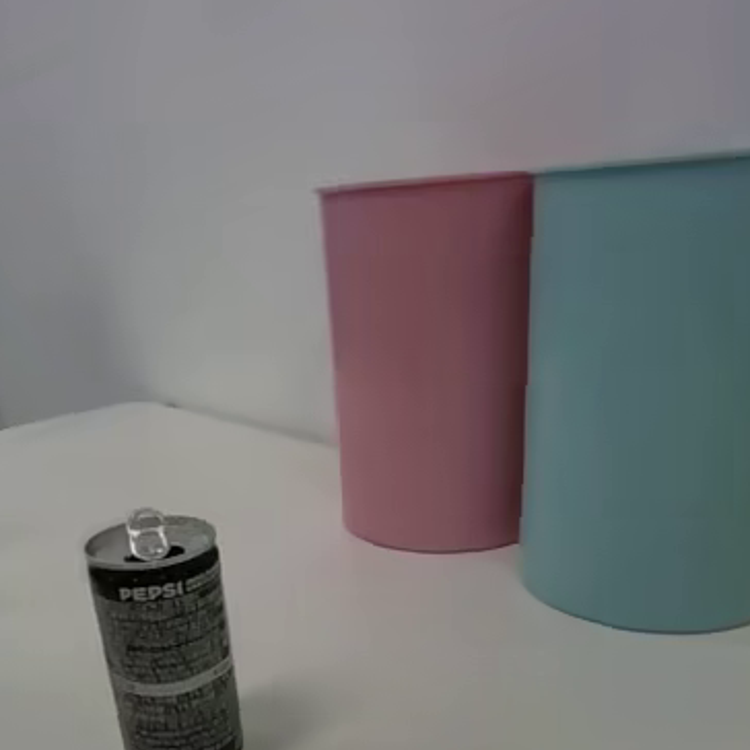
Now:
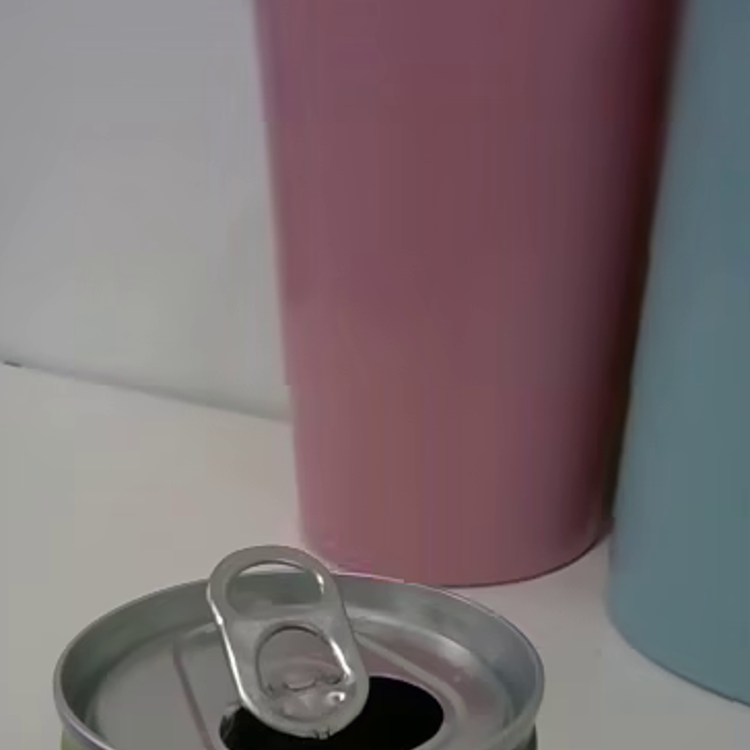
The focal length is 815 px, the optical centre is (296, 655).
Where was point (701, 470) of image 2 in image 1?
[536, 475]
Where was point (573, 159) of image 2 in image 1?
[481, 298]
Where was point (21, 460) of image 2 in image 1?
[166, 469]
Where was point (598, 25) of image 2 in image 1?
[488, 231]
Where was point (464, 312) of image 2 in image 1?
[421, 381]
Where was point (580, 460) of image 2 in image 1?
[504, 476]
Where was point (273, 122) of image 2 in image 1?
[323, 269]
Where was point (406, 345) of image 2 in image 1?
[390, 399]
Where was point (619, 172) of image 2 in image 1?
[511, 304]
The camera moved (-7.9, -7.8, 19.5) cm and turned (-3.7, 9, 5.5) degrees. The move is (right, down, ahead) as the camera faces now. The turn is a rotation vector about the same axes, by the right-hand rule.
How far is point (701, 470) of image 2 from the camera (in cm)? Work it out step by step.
In image 1: (536, 475)
Lens distortion: small
Corrected for the turn = (536, 475) rotated by (3.7, -9, -5.5) degrees = (385, 410)
Parallax in x = 385 - 701 = -316 px
Pixels from centre = 385 - 296 = 89 px
Depth = (focal length · move right - pixels from centre · move ahead) / parallax = (815 · (-7.9) - 89 · 19.5) / (-316) = (-6438.5 - 1735.5) / (-316) = -8174 / (-316) = 25.9 cm
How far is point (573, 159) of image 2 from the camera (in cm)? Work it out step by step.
In image 1: (481, 298)
Lens distortion: too large to triangulate
Estimated depth ≈ 26.1 cm
